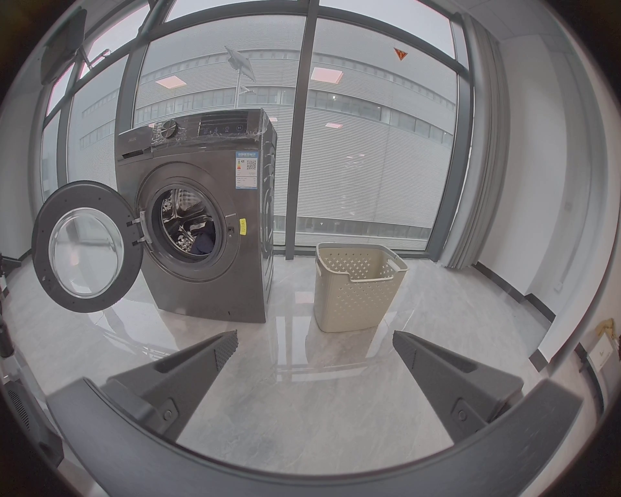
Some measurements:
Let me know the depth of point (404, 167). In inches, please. 47.7in
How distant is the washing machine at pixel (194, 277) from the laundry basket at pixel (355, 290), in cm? 63.9cm
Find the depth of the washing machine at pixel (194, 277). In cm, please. 58.7cm
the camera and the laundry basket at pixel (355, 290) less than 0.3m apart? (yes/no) no
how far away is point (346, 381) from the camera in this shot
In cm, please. 51.9cm
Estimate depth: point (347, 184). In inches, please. 48.7in
